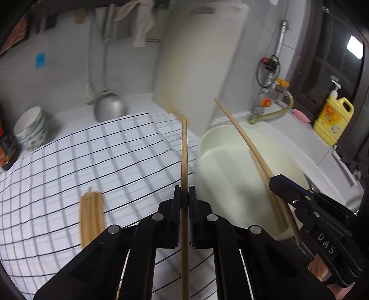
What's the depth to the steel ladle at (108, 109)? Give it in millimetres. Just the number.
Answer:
348
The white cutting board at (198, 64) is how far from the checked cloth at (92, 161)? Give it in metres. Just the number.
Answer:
0.359
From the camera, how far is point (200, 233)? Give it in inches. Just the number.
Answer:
2.7
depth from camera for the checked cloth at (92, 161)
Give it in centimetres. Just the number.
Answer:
27.6
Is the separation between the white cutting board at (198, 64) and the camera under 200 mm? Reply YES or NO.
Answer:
NO.
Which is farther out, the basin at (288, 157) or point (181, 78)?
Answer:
point (181, 78)
